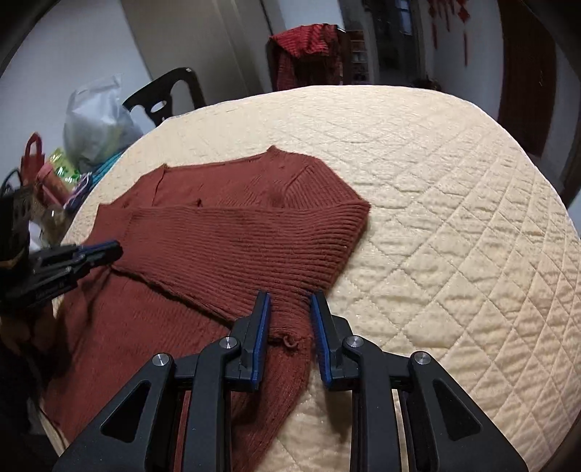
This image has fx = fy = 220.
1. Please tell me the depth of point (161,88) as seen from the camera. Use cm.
57.9 centimeters
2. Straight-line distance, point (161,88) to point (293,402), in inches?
37.3 inches
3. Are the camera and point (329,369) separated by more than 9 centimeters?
no
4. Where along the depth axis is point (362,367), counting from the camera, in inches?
2.6 inches
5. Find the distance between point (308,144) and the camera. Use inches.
9.6 inches
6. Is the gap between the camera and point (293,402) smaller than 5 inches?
yes
